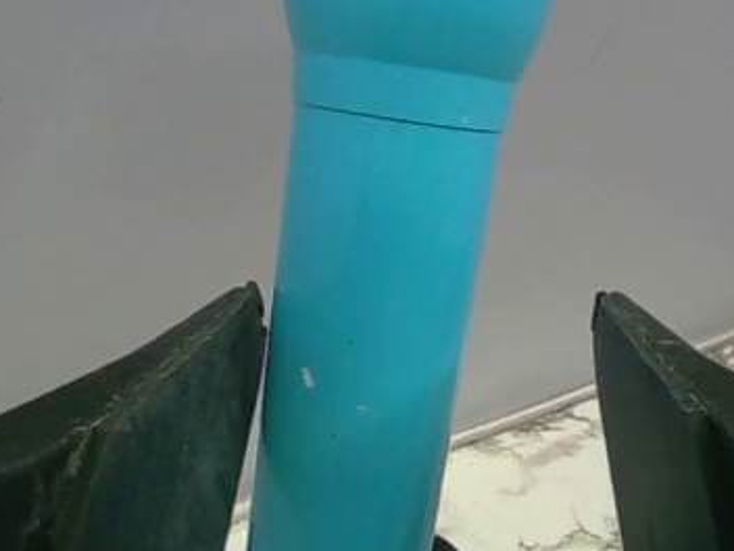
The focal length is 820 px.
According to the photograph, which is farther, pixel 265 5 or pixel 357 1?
pixel 265 5

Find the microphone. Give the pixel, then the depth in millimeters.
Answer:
[397, 224], 119 millimeters

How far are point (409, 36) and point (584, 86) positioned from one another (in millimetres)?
291

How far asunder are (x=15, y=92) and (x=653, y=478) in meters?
0.215

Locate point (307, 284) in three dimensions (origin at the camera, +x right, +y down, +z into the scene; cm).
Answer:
(-0.9, 0.1, 12.5)

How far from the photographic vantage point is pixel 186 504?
0.115 m

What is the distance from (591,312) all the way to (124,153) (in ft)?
1.294

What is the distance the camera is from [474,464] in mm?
592

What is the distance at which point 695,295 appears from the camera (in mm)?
676

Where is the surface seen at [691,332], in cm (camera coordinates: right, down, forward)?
(30.7, 5.5, 75.0)

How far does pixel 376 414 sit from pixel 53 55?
0.559 feet

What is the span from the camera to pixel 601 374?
13.9cm

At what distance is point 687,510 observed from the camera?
0.090 metres

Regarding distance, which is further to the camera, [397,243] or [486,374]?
[486,374]

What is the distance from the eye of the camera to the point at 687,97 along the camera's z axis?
1.405 ft

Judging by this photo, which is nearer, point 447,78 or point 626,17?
point 447,78

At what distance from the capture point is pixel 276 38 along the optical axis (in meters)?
0.273

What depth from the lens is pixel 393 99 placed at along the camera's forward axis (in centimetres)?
11.4
